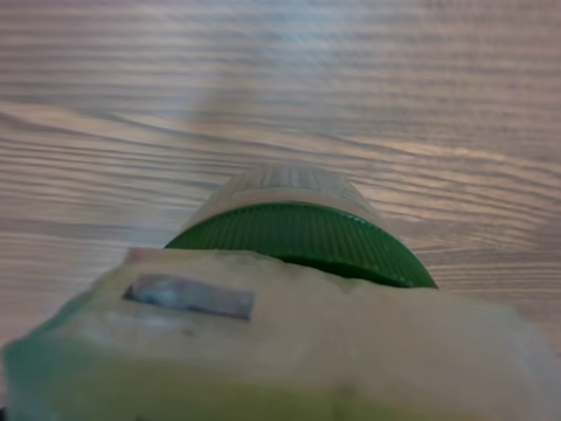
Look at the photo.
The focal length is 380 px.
How far is the point at (x=409, y=211) from where the picture was taken, in centimetres? Tell me briefly. It's 26.9cm away.
Does the point at (x=519, y=209) or the point at (x=28, y=78) sit farther from the camera? Tell me briefly. The point at (x=519, y=209), I'd say.
Is the distance from the camera to the point at (x=540, y=256) smaller than the distance from the camera to the point at (x=206, y=184)? Answer yes or no. no
Please estimate how far the point at (x=374, y=29) lies from the point at (x=519, y=209). [centimetres] Tell me briefly. My estimate is 17.0cm.
